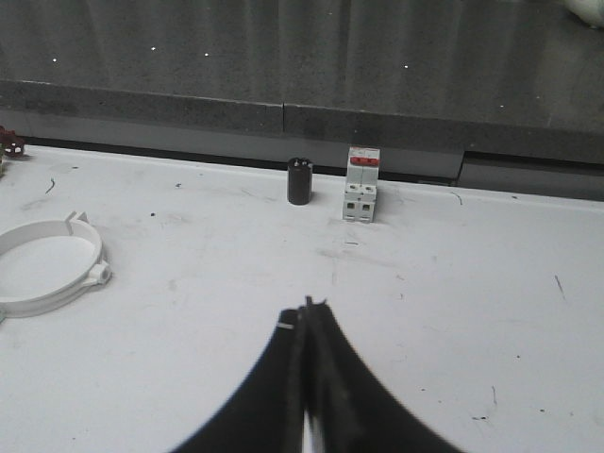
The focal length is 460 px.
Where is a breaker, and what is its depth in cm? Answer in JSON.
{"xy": [363, 159], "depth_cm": 50.9}
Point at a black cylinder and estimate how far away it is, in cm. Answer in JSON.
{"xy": [298, 167], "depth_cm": 53.4}
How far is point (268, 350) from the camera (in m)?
0.091
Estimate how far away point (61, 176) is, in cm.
60.0
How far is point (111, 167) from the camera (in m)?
0.620
